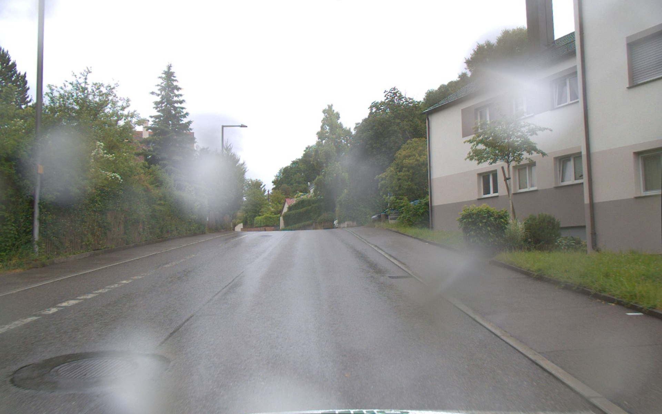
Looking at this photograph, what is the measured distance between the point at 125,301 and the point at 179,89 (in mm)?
26054

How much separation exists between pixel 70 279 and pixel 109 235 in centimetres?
694

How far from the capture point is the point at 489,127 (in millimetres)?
19563

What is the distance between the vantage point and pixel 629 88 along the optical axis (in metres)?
14.5

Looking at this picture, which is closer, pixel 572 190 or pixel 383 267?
pixel 383 267

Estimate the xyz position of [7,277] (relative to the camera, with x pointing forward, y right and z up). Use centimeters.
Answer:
(1200, -709, -152)

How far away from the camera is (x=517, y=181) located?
2261 cm

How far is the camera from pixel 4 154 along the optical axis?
12.8 metres

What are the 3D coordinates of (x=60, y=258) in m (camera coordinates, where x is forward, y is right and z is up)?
(14.91, -7.40, -1.41)

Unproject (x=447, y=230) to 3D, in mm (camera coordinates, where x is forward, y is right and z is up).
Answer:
(22433, 4477, -1039)

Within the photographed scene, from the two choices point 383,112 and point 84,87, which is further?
point 383,112

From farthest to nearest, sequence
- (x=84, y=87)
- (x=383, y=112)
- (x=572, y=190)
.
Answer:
(x=383, y=112), (x=84, y=87), (x=572, y=190)

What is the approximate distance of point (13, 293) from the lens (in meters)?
9.95

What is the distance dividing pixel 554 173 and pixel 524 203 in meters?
2.06

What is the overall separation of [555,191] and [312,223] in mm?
55890

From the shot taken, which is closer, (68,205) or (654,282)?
(654,282)

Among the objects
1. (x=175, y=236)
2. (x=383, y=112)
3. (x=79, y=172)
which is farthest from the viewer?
(x=383, y=112)

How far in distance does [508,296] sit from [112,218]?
14282mm

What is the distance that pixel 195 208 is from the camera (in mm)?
31040

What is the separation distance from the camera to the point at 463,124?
2548 centimetres

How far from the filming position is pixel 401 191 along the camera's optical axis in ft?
113

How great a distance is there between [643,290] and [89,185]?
13193 millimetres

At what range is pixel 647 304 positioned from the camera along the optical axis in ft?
23.8
